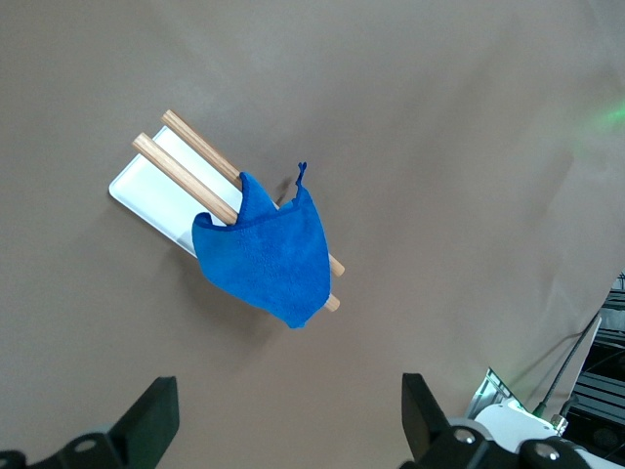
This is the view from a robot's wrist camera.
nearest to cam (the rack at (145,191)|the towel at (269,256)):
The towel.
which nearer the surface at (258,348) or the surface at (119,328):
The surface at (119,328).
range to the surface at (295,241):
35.1 centimetres.
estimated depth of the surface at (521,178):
74.5 centimetres.
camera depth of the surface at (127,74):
41.5 centimetres.
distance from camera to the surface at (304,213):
38.4 centimetres.
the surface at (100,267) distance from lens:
39.8 centimetres.
